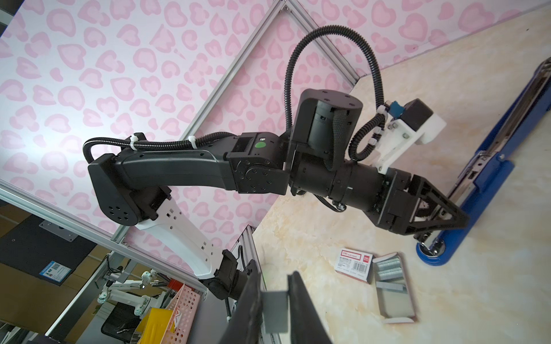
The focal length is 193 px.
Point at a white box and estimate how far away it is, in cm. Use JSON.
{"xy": [353, 263], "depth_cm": 32.2}
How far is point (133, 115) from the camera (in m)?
0.67
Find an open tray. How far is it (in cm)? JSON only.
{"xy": [394, 307], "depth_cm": 25.2}
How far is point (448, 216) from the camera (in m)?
0.22
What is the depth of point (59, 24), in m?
0.58
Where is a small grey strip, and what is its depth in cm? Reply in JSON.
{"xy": [274, 309], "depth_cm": 8.1}
